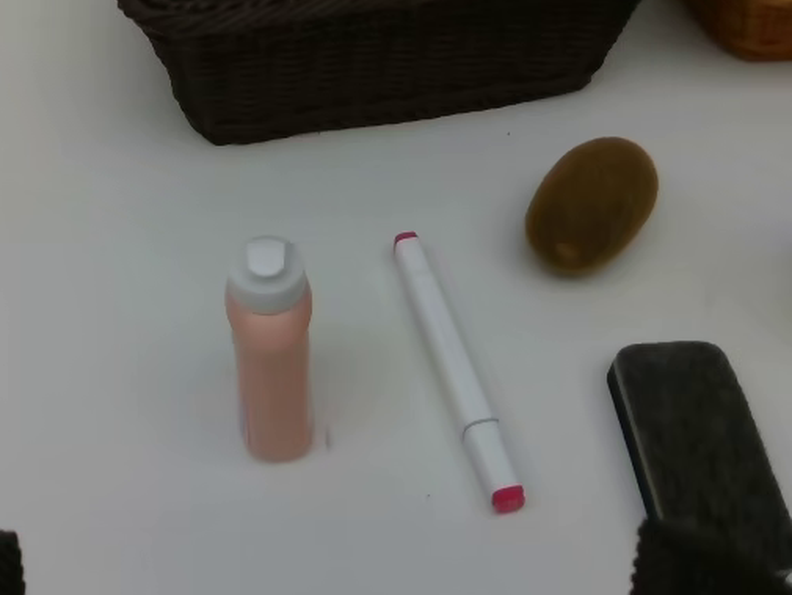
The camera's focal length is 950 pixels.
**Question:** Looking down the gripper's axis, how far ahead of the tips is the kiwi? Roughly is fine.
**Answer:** Approx. 35 centimeters

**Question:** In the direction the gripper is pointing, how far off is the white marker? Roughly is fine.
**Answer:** Approx. 27 centimeters

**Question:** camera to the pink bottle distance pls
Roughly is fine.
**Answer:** Approx. 35 centimeters

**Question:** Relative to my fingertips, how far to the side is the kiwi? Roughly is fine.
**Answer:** Right by 14 centimeters

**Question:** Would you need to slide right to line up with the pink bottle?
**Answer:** No

